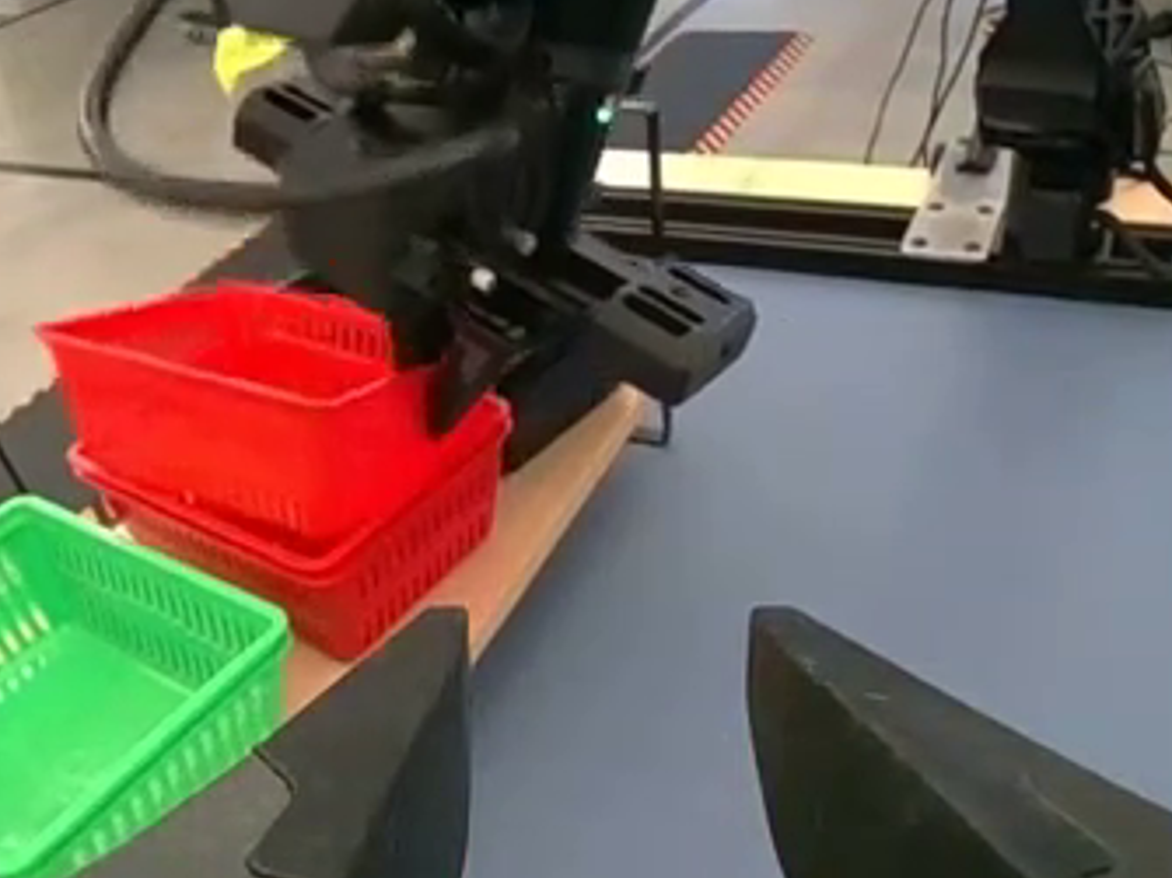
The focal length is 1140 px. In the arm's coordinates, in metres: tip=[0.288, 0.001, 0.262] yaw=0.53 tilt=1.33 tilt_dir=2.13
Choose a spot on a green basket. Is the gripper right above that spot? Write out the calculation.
Green basket: at (50, 680)
Going straight down, the gripper lands: below the picture
Gap right in the picture ≈ -0.205 m
Gap up in the picture ≈ 0.227 m
Picture right, in the arm's axes = (cos(yaw), sin(yaw)) = (cos(0.53), sin(0.53)) = (0.863, 0.506)
Picture up, in the arm's axes = (-sin(yaw), cos(yaw)) = (-0.506, 0.863)
Move = gap right × picture right + gap up × picture up = -0.205 × (0.863, 0.506) + 0.227 × (-0.506, 0.863) = (-0.292, 0.092) m
Goal = tip + move = (0.288, 0.001) + (-0.292, 0.092) = (-0.004, 0.093) m
Distance to move = √((-0.292)² + 0.092²) = 0.306 m
Lined up (within 0.02 m)? 0.306 ≥ 0.02, so no
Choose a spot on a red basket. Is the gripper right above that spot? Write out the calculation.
Red basket: at (344, 589)
Going straight down, the gripper lands: below the picture
Gap right in the picture ≈ -0.087 m
Gap up in the picture ≈ 0.227 m
Picture right, in the arm's axes = (cos(yaw), sin(yaw)) = (cos(0.53), sin(0.53)) = (0.863, 0.506)
Picture up, in the arm's axes = (-sin(yaw), cos(yaw)) = (-0.506, 0.863)
Move = gap right × picture right + gap up × picture up = -0.087 × (0.863, 0.506) + 0.227 × (-0.506, 0.863) = (-0.190, 0.152) m
Goal = tip + move = (0.288, 0.001) + (-0.190, 0.152) = (0.098, 0.153) m
Distance to move = √((-0.190)² + 0.152²) = 0.243 m
Lined up (within 0.02 m)? 0.243 ≥ 0.02, so no
